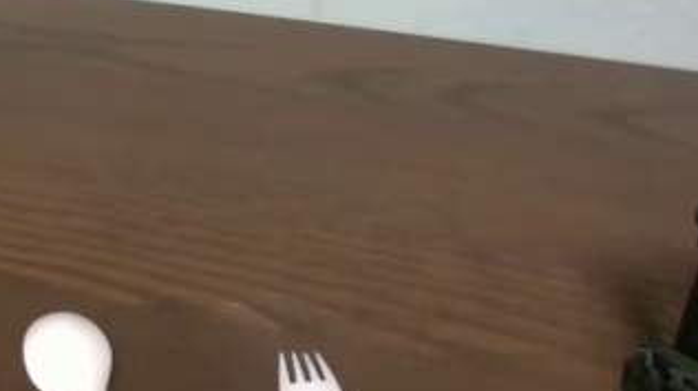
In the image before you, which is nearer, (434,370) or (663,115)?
(434,370)

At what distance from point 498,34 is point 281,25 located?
17.8 cm

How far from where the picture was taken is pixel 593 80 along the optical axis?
1.883 ft

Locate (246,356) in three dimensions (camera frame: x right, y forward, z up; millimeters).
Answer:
(-45, 312, -69)

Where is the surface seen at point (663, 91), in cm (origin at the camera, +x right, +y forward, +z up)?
(24.0, 57.0, 8.1)

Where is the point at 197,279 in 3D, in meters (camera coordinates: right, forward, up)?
(-0.073, 0.344, -0.040)

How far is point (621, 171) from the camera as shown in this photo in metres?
0.47

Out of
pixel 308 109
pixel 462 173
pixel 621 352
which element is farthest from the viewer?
pixel 308 109

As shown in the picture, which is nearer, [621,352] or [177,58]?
[621,352]

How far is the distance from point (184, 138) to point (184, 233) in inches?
3.58

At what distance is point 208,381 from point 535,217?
0.701 feet

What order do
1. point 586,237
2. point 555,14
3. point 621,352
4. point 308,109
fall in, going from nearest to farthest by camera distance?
1. point 621,352
2. point 586,237
3. point 308,109
4. point 555,14

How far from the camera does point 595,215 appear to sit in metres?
0.43

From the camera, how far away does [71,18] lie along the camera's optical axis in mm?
558

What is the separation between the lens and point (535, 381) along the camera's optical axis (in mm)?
326

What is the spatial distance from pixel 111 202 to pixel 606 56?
418mm

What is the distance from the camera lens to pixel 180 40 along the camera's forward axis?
54.7 cm

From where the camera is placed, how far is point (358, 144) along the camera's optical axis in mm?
457

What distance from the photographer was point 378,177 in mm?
433

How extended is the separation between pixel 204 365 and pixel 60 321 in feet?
0.21

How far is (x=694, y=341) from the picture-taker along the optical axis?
12.00 inches

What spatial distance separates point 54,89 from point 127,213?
0.15 m

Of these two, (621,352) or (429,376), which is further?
(621,352)
